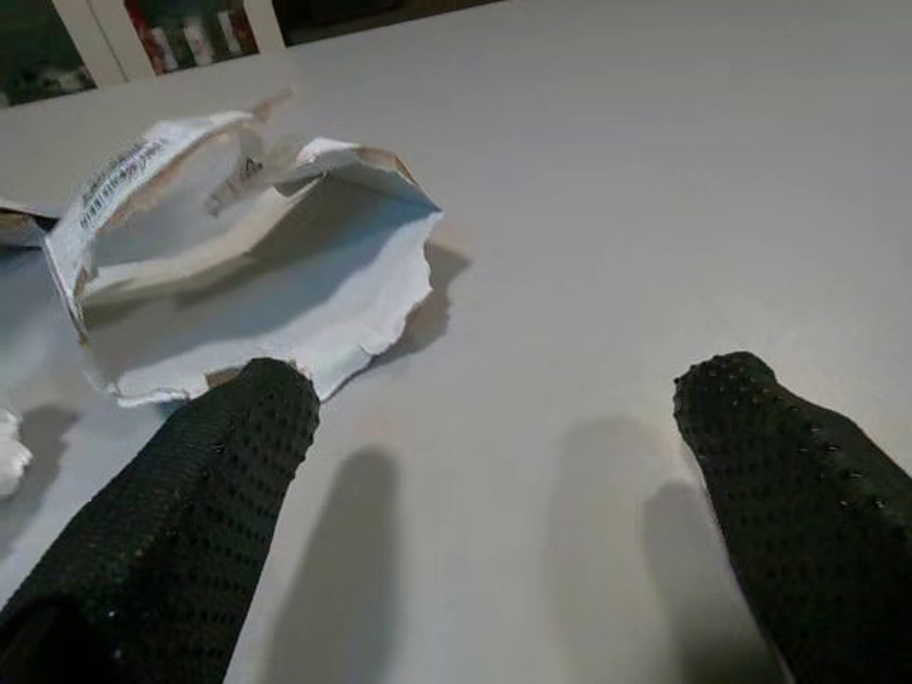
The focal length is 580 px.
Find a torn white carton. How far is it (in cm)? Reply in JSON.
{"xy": [217, 250], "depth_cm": 19.4}
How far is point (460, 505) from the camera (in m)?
0.11
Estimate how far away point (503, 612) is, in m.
0.09
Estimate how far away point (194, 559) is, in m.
0.06
